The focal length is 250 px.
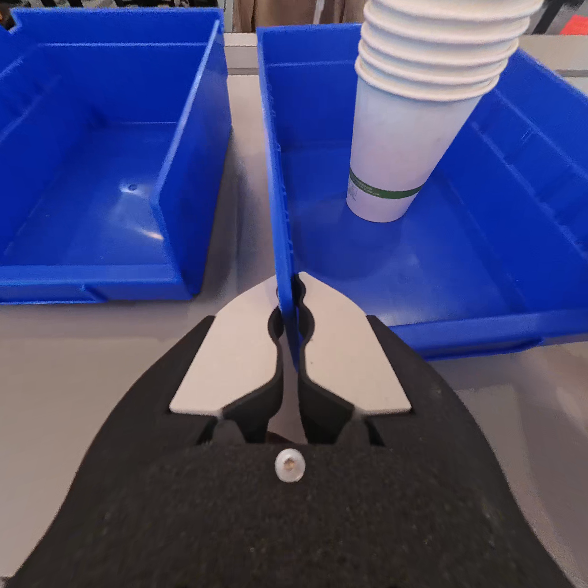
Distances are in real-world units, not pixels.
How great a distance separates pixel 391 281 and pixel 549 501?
161 mm

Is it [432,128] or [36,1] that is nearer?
[432,128]

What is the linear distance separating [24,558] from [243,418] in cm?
18.1

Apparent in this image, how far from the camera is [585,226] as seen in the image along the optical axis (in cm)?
16.2

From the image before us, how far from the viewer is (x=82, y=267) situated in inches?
6.22

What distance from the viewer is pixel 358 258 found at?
0.224m

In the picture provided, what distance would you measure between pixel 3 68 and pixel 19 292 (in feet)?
0.818

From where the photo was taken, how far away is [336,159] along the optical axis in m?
0.291

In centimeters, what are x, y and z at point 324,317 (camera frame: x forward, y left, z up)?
(9.4, -1.1, -0.9)

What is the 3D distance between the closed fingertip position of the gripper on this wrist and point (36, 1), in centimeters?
339.8

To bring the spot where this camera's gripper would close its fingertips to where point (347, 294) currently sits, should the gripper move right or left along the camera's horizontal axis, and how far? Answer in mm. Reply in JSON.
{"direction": "right", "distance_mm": 46}

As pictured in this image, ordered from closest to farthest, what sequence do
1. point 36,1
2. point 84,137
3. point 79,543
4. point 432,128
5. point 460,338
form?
point 79,543
point 460,338
point 432,128
point 84,137
point 36,1

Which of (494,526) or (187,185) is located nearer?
(494,526)

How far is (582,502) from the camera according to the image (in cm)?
14.2

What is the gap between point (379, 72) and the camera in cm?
14.5

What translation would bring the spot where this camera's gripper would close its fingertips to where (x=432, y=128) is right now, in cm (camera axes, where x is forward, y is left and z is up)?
(1.6, -9.1, 9.7)

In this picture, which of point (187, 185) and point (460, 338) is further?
point (187, 185)

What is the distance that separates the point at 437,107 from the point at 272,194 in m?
0.120

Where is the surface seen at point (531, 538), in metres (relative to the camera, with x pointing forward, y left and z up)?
(0.043, -0.042, -0.043)

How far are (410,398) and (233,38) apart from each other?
26.84 inches

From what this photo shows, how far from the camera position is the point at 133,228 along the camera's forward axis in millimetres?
243

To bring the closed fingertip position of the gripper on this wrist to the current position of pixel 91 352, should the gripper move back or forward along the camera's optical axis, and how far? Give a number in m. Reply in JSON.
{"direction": "forward", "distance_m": 0.042}

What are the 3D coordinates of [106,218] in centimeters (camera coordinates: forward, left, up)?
(24.9, 18.9, 7.7)

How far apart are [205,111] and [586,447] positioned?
0.351 metres

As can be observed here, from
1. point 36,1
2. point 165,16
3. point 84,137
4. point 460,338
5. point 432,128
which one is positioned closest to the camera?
point 460,338

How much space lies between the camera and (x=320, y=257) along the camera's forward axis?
225 mm

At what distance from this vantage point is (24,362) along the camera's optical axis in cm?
18.2
